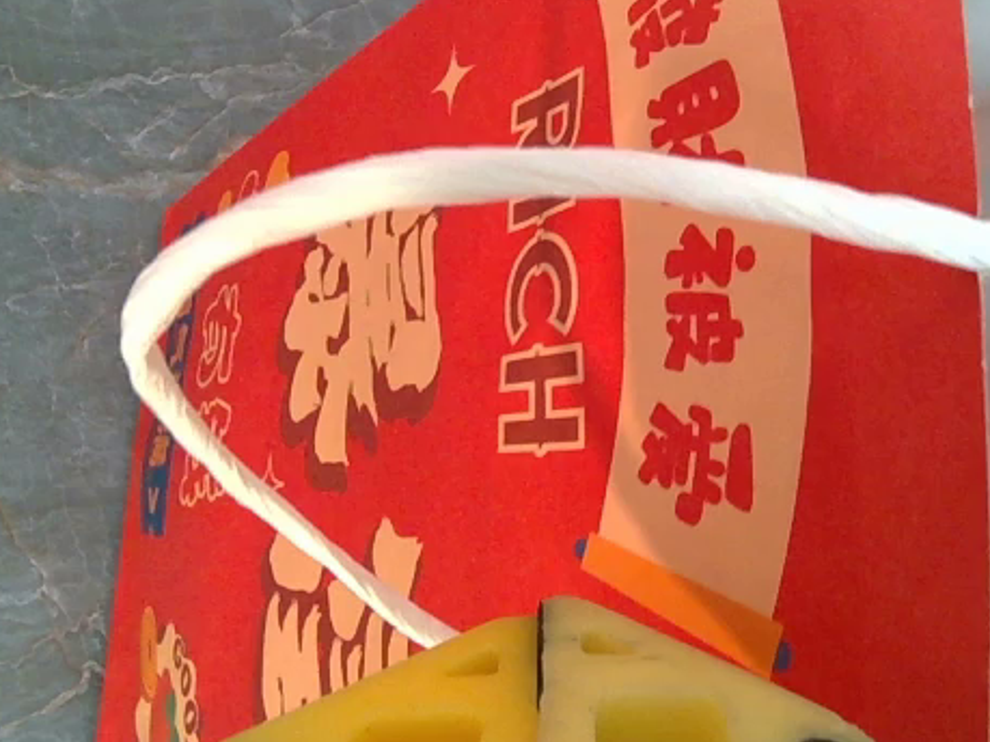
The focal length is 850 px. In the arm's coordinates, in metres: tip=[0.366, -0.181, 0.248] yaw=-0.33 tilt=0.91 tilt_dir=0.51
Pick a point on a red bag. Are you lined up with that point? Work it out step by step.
Red bag: pixel (699, 423)
Where the gripper would land if it went straight down: (94, 547)
Gap right in the image ≈ 0.015 m
Gap up in the image ≈ 0.025 m
Image right, in the arm's axes = (cos(yaw), sin(yaw)) = (cos(-0.33), sin(-0.33)) = (0.946, -0.324)
Image up, in the arm's axes = (-sin(yaw), cos(yaw)) = (0.324, 0.946)
Move = gap right × image right + gap up × image up = 0.015 × (0.946, -0.324) + 0.025 × (0.324, 0.946) = (0.022, 0.019) m
New position = tip + move = (0.366, -0.181) + (0.022, 0.019) = (0.388, -0.162) m
Length of the move = √(0.022² + 0.019²) = 0.029 m
Lined up (within 0.02 m)? 0.029 ≥ 0.02, so no
